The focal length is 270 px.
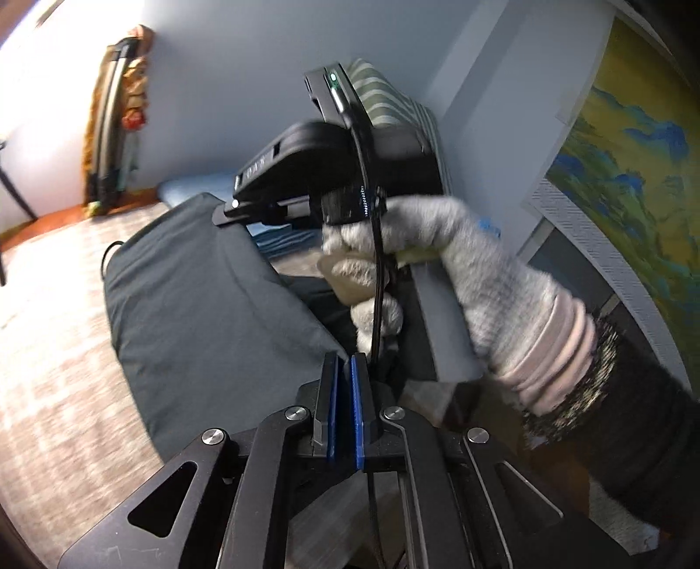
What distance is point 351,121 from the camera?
0.399 feet

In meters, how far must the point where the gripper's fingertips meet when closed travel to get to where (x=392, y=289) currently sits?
0.05

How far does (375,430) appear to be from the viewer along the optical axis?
2.86 inches

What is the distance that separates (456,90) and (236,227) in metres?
1.15

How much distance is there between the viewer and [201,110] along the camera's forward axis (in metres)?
0.38

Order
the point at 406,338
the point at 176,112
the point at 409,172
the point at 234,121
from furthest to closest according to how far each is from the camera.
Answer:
the point at 234,121 > the point at 176,112 > the point at 406,338 > the point at 409,172

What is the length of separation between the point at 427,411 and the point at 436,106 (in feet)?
3.75

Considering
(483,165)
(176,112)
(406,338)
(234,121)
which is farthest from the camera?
(483,165)

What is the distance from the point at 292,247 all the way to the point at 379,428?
1.304 ft

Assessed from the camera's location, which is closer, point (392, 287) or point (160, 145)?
point (392, 287)

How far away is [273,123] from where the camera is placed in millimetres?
546

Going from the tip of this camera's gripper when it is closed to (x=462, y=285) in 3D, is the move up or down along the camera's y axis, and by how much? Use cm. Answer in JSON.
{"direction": "up", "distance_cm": 3.7}

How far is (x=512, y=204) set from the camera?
3.602ft

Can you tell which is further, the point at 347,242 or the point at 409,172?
the point at 347,242

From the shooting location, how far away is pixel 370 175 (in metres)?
0.12

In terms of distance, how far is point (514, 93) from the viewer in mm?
884

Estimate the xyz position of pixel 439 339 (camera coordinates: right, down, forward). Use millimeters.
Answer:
(47, 25, 132)

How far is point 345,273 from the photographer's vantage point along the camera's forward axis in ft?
0.49

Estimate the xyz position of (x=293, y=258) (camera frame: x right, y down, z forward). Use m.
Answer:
(-0.088, -0.051, 0.427)

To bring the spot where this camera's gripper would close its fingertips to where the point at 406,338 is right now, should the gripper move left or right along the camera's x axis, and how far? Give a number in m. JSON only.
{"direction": "right", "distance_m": 0.031}

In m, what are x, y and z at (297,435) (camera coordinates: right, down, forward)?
(-0.015, 0.044, 0.072)

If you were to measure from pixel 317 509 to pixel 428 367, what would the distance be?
160 millimetres

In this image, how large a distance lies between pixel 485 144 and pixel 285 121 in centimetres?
103.5

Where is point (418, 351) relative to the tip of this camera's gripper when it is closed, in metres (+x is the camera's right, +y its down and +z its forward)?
(0.037, -0.003, 0.006)

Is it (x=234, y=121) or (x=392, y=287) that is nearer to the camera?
(x=392, y=287)

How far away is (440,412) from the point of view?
314 mm

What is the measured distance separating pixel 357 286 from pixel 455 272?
0.05m
